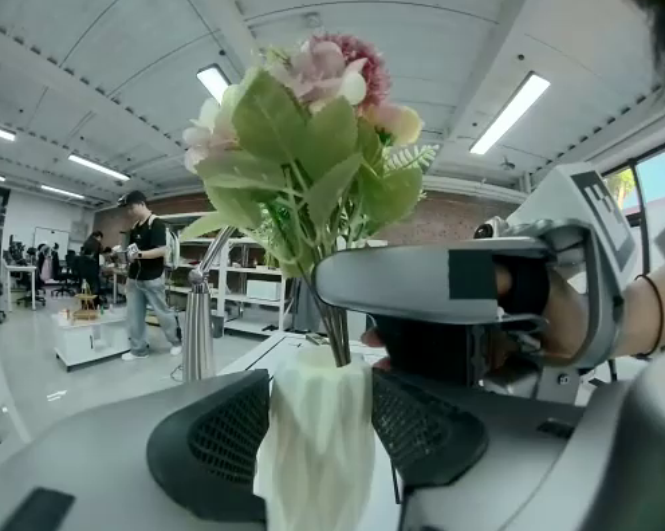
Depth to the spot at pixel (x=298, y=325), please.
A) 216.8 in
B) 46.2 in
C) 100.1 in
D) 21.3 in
C) 100.1 in
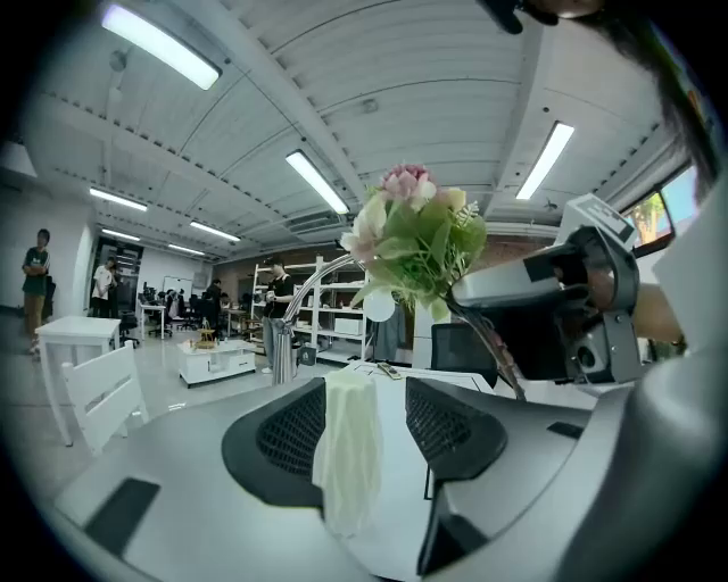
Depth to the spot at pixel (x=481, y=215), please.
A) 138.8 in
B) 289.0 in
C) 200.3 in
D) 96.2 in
D) 96.2 in
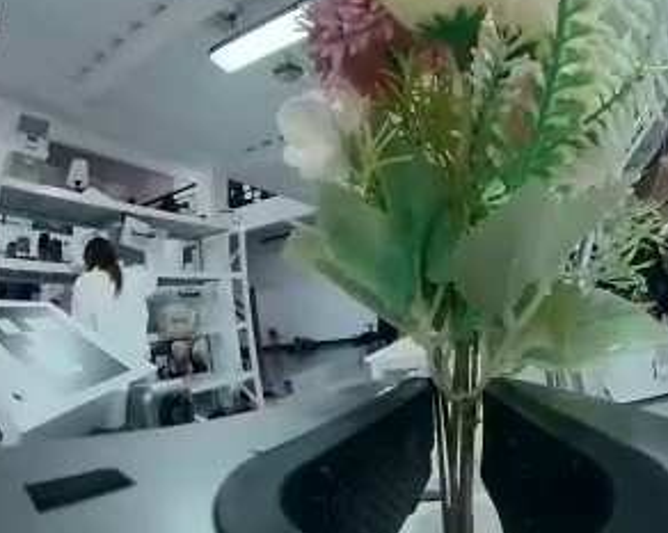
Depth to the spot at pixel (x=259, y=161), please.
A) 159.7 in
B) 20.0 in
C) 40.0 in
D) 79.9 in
A) 159.7 in
